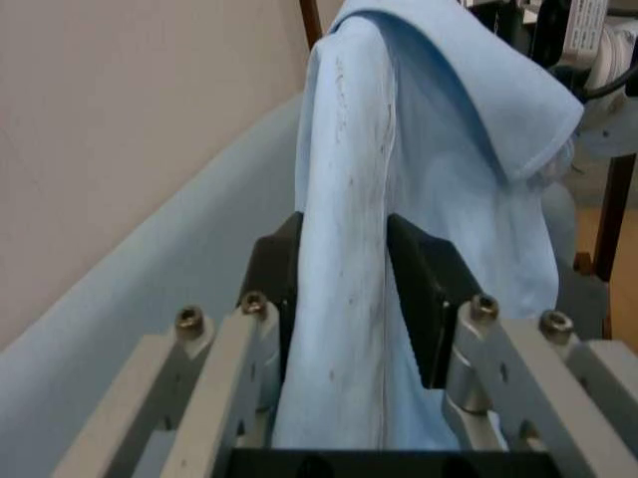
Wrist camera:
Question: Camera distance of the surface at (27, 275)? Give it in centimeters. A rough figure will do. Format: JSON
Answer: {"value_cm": 53}

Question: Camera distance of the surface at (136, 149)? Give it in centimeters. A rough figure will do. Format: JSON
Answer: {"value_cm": 66}

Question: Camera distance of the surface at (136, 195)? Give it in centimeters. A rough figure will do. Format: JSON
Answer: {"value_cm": 67}

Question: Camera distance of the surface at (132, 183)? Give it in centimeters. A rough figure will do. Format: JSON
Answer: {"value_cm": 66}

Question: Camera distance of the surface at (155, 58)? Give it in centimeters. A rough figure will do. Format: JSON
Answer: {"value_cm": 68}

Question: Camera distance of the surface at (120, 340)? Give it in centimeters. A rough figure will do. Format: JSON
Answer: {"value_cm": 52}

